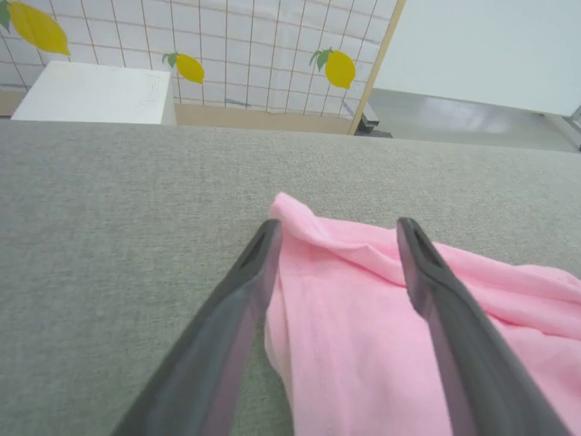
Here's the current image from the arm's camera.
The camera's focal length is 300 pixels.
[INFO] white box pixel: column 91, row 93
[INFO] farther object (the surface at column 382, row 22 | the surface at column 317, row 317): the surface at column 382, row 22
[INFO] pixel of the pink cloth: column 340, row 327
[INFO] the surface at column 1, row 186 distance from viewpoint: 0.17 metres
